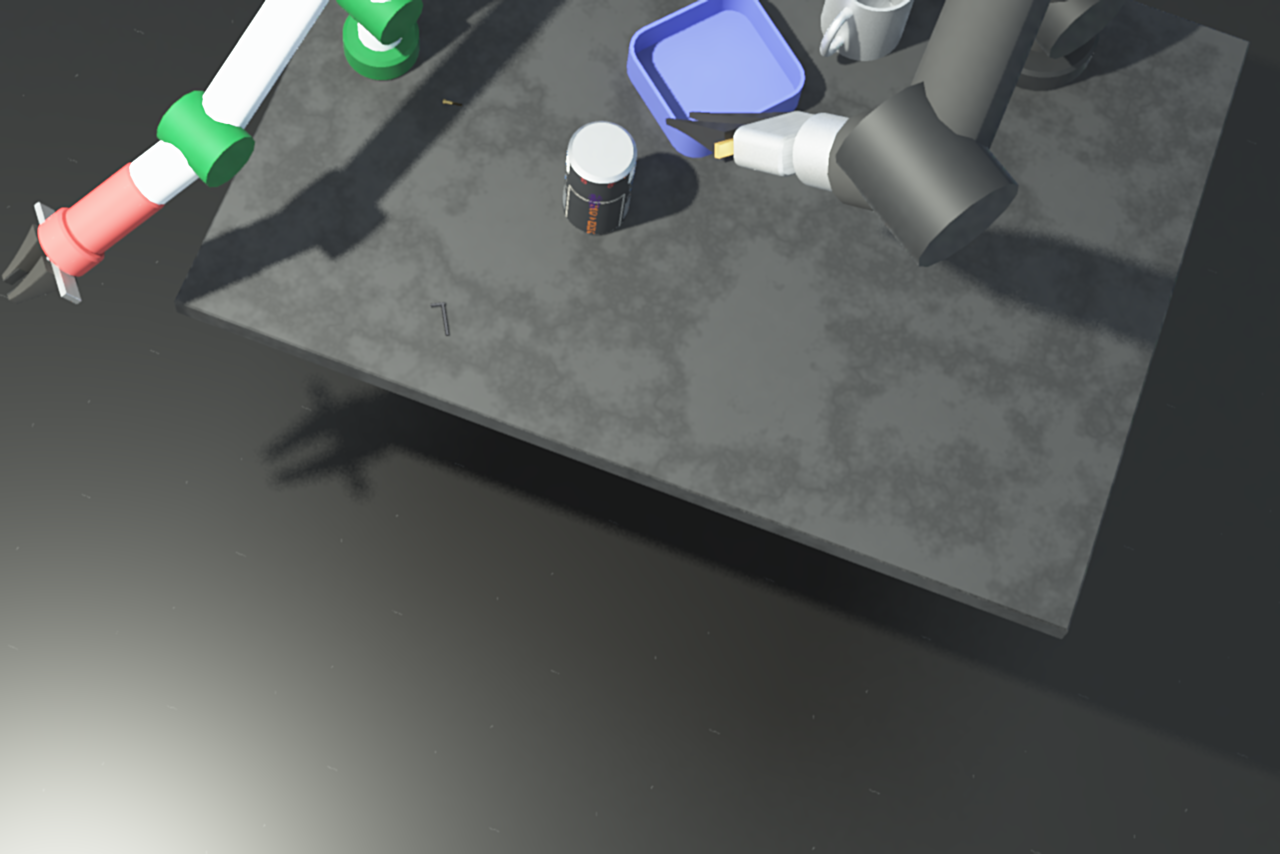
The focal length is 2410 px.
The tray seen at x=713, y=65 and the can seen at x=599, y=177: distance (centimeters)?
About 26 centimeters
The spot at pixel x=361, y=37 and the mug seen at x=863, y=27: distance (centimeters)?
About 50 centimeters
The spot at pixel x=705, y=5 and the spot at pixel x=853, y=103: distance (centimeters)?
About 18 centimeters
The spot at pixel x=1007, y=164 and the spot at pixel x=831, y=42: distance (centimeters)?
About 22 centimeters
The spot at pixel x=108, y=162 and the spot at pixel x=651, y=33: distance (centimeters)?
About 92 centimeters
